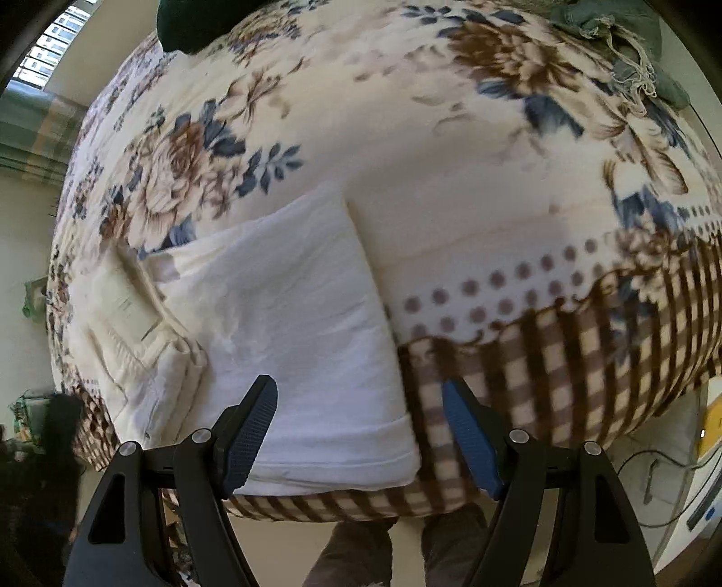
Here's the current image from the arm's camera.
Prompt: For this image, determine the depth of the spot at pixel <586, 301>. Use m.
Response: 0.167

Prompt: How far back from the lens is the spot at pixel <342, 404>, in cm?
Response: 20.5

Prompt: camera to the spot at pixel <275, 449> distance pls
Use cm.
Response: 21.9

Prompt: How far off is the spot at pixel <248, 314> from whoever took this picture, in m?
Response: 0.229

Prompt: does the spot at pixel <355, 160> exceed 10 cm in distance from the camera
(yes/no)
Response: Yes

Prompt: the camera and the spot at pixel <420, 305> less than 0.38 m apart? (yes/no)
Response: Yes

